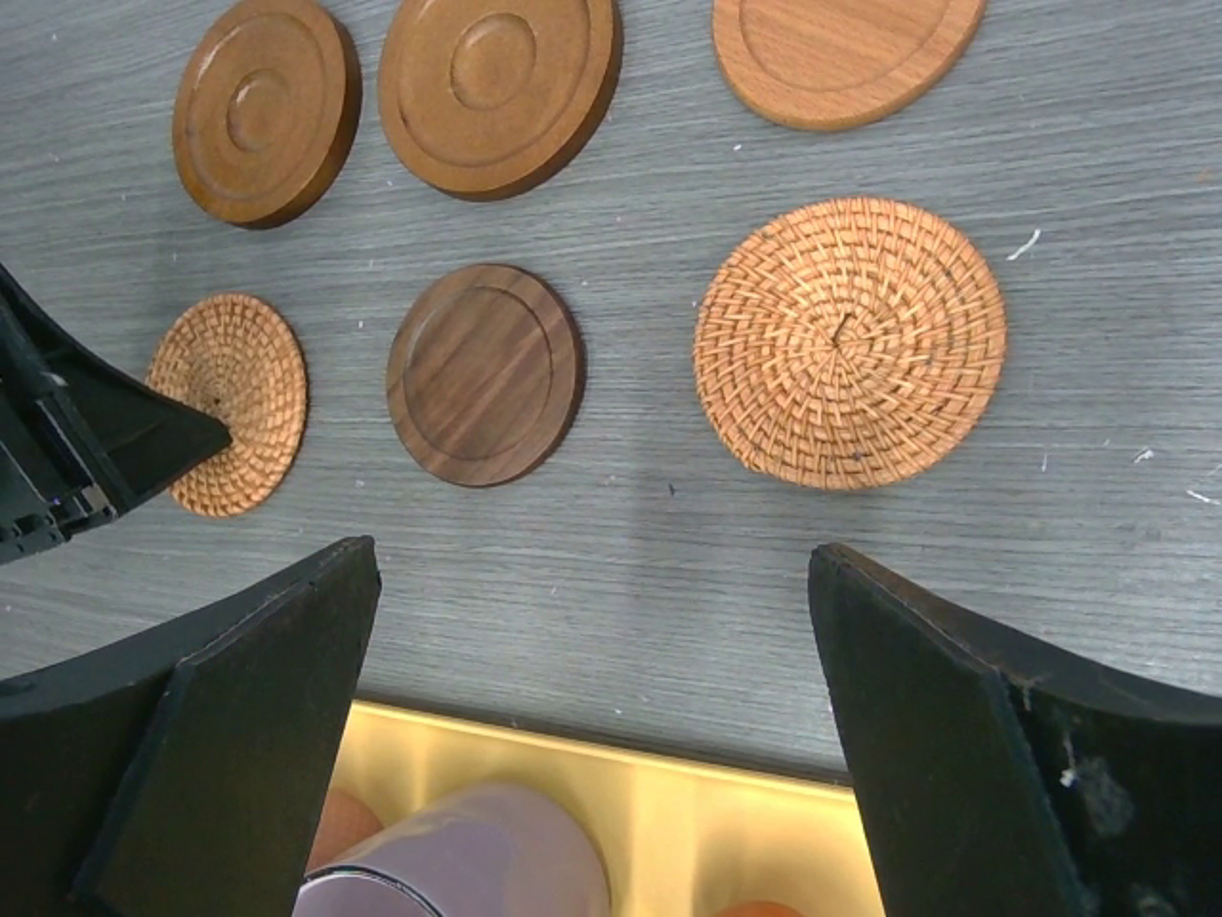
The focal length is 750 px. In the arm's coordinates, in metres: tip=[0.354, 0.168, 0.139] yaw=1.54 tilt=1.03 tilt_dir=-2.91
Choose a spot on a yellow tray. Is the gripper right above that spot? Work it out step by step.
Yellow tray: pixel (697, 839)
Where the gripper would land: (733, 551)
Error right in the picture ≈ -0.015 m
Error up in the picture ≈ -0.101 m
Picture right, in the arm's axes = (cos(yaw), sin(yaw)) = (cos(1.54), sin(1.54)) = (0.031, 1.000)
Picture up, in the arm's axes = (-sin(yaw), cos(yaw)) = (-1.000, 0.031)
Move = error right * picture right + error up * picture up = -0.015 * (0.031, 1.000) + (-0.101) * (-1.000, 0.031) = (0.101, -0.018) m
New position = tip + move = (0.354, 0.168) + (0.101, -0.018) = (0.455, 0.150) m
Distance to move = sqrt(0.101^2 + (-0.018)^2) = 0.103 m
Lined up (within 0.02 m)? 0.103 >= 0.02, so no
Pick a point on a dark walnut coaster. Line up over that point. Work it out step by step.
Dark walnut coaster: pixel (485, 371)
Where the gripper would land: (733, 551)
Error right in the picture ≈ -0.096 m
Error up in the picture ≈ 0.070 m
Picture right, in the arm's axes = (cos(yaw), sin(yaw)) = (cos(1.54), sin(1.54)) = (0.031, 1.000)
Picture up, in the arm's axes = (-sin(yaw), cos(yaw)) = (-1.000, 0.031)
Move = error right * picture right + error up * picture up = -0.096 * (0.031, 1.000) + 0.070 * (-1.000, 0.031) = (-0.073, -0.094) m
New position = tip + move = (0.354, 0.168) + (-0.073, -0.094) = (0.281, 0.074) m
Distance to move = sqrt((-0.073)^2 + (-0.094)^2) = 0.119 m
Lined up before moving (within 0.02 m)? 0.119 >= 0.02, so no
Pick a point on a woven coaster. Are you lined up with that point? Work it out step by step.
Woven coaster: pixel (850, 329)
Where the gripper would land: (733, 551)
Error right in the picture ≈ 0.042 m
Error up in the picture ≈ 0.072 m
Picture right, in the arm's axes = (cos(yaw), sin(yaw)) = (cos(1.54), sin(1.54)) = (0.031, 1.000)
Picture up, in the arm's axes = (-sin(yaw), cos(yaw)) = (-1.000, 0.031)
Move = error right * picture right + error up * picture up = 0.042 * (0.031, 1.000) + 0.072 * (-1.000, 0.031) = (-0.071, 0.044) m
New position = tip + move = (0.354, 0.168) + (-0.071, 0.044) = (0.283, 0.212) m
Distance to move = sqrt((-0.071)^2 + 0.044^2) = 0.084 m
Lined up (within 0.02 m)? 0.084 >= 0.02, so no
